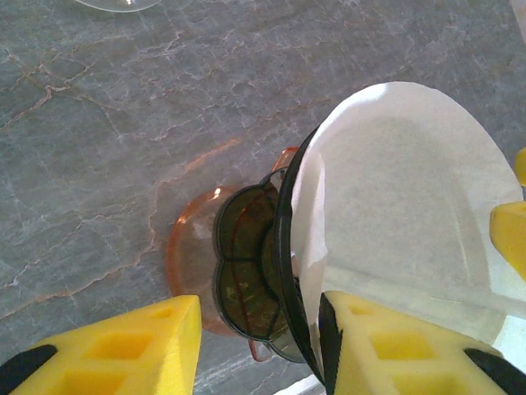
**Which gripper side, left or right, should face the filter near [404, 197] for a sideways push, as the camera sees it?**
right

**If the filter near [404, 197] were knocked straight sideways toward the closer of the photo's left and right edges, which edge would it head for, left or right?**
right

